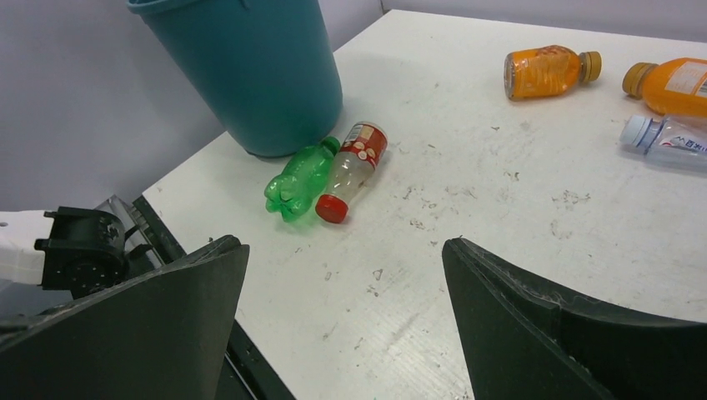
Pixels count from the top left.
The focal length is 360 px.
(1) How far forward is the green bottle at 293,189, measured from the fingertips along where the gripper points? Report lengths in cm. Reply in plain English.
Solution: Along the gripper's pointing direction, the green bottle at 293,189 lies ahead of the fingertips by 22.0 centimeters.
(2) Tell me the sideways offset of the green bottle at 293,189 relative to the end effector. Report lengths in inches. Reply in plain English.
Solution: Measured sideways from the fingers, the position of the green bottle at 293,189 is 2.7 inches left.
